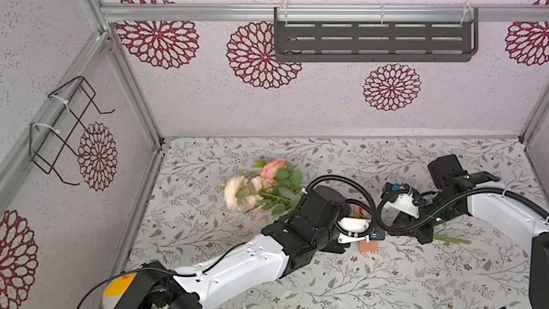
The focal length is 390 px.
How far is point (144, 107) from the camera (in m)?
1.16
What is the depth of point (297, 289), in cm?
92.5
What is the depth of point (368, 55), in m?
0.95
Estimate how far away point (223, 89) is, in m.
1.13
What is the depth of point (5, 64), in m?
0.69
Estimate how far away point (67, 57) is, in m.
0.85
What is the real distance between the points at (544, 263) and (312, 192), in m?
0.35
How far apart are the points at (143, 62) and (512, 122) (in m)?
1.11
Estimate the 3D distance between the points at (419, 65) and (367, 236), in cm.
57.9
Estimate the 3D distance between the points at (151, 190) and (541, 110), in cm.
117.9
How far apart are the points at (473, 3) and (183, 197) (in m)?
0.91
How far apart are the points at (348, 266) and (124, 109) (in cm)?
77.1
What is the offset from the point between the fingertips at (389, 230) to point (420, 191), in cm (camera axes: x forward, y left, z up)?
-8.3, -5.4, 9.5
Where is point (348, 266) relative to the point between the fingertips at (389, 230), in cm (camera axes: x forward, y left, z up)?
4.7, 9.2, -9.3
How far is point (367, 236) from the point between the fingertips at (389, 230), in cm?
18.9
